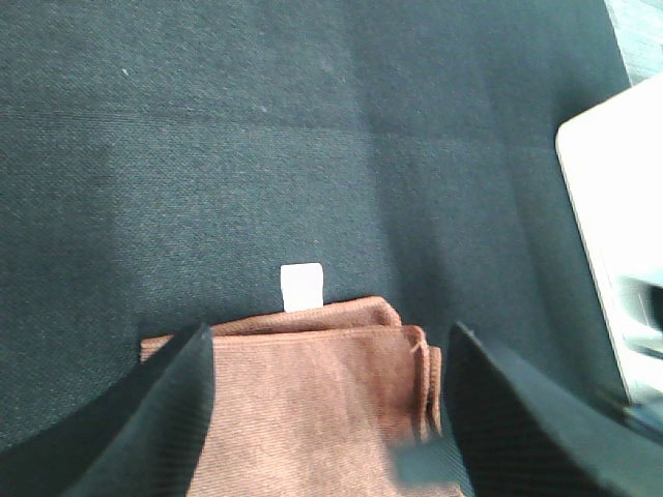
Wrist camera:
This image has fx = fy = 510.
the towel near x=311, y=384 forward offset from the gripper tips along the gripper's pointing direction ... 13 centimeters
